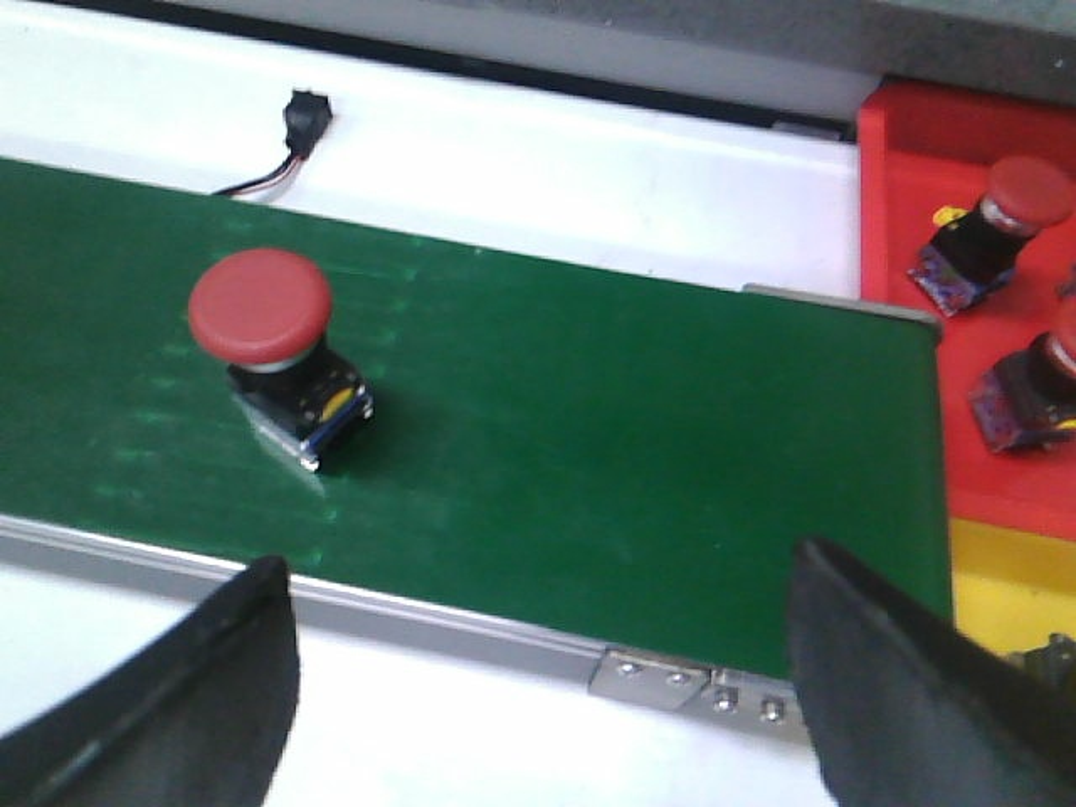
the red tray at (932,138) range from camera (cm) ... 45.3
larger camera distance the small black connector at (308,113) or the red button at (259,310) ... small black connector
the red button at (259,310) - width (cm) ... 3.7
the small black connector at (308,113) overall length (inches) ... 1.4
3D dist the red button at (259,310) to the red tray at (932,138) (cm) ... 38.5
